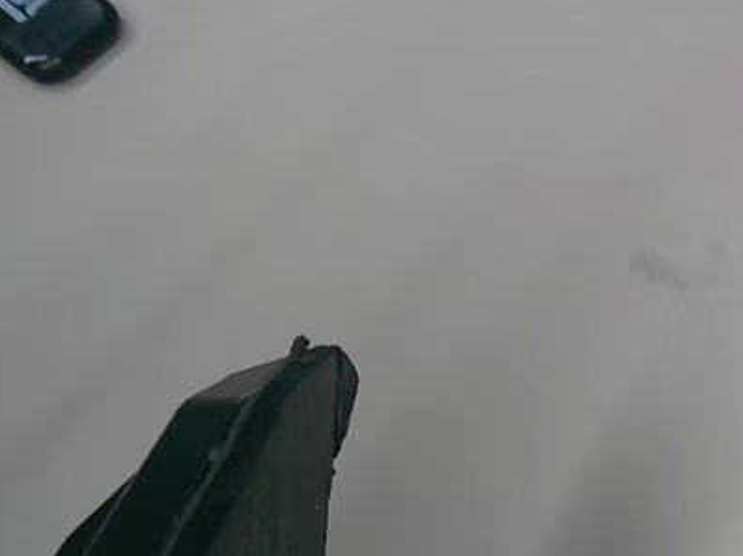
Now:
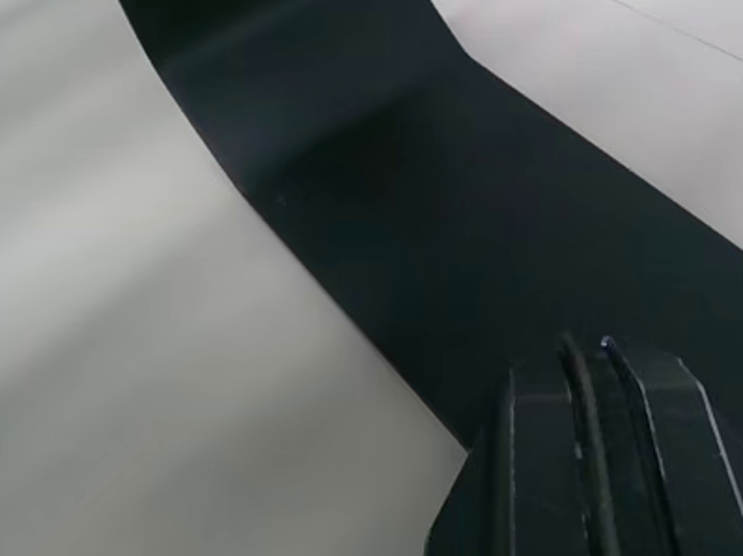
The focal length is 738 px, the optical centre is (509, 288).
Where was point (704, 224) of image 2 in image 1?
out of view
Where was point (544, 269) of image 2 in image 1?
out of view
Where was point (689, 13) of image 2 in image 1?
out of view
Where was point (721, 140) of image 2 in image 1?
out of view
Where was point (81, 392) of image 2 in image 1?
out of view
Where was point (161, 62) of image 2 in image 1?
out of view
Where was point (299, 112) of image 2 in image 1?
out of view
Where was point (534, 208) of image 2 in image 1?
out of view
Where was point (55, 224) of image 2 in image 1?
out of view
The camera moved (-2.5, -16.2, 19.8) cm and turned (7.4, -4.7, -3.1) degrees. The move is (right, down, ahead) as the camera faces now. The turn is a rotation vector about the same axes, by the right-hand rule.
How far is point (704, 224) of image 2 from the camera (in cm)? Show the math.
In image 1: out of view, so can't triangulate
Depth by eye ≈ 12.1 cm
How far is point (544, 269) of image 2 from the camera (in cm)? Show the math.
In image 1: out of view, so can't triangulate
Depth by eye ≈ 11.4 cm
